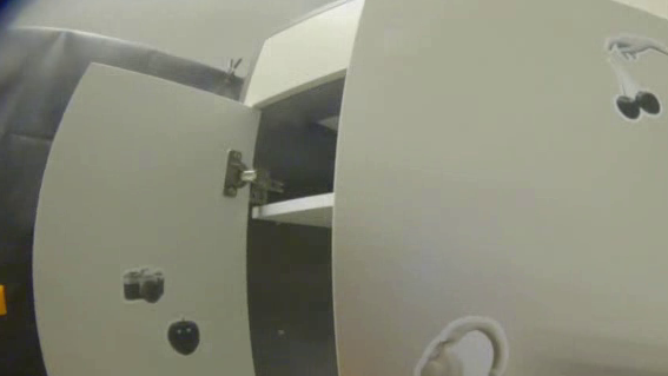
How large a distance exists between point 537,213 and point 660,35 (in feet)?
0.610

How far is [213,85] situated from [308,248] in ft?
2.422

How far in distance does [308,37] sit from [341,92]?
0.116 m

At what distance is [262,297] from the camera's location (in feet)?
1.615

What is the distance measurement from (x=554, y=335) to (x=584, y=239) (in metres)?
0.053

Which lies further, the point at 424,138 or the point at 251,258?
the point at 251,258

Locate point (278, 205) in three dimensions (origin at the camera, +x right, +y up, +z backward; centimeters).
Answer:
(-7.2, -2.3, -49.4)

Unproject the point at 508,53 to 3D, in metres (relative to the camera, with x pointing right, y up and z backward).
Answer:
(0.083, 0.087, -0.179)

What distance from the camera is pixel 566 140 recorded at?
15.8 centimetres

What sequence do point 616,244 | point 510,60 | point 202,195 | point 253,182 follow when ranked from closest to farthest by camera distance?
point 616,244
point 510,60
point 202,195
point 253,182

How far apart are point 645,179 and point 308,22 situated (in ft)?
1.602

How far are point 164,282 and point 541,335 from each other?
0.372m

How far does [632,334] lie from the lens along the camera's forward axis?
0.122 metres

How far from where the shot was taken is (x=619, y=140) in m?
0.153

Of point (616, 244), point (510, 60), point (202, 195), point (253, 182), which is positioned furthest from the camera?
point (253, 182)

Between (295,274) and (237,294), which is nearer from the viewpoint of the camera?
(237,294)

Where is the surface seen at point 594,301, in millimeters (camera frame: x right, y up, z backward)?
(115, -54, -132)

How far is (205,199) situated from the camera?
439 millimetres

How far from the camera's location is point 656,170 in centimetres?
14.4

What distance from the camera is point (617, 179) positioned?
0.483ft

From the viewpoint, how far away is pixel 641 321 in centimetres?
12.3

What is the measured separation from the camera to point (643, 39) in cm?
17.2

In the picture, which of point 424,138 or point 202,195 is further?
point 202,195
